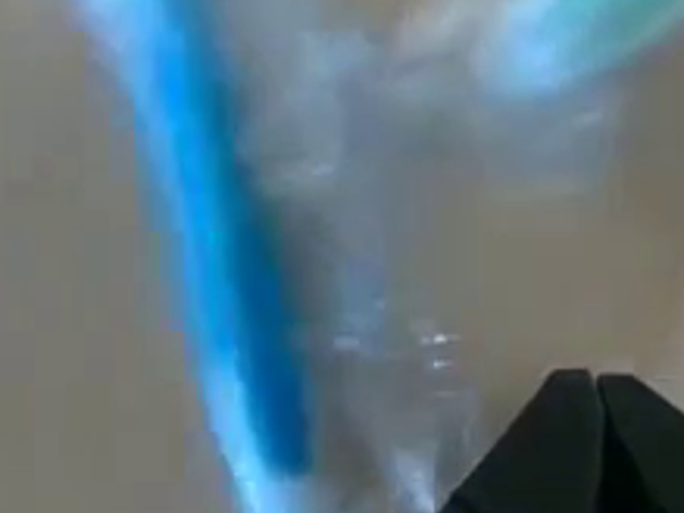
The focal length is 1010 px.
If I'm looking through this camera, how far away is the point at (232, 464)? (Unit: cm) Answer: 10.6 cm
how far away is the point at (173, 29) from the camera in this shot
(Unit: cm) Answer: 9.8 cm
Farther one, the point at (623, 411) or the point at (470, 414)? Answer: the point at (470, 414)
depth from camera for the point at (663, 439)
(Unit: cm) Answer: 8.3 cm
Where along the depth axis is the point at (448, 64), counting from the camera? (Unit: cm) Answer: 10.5 cm
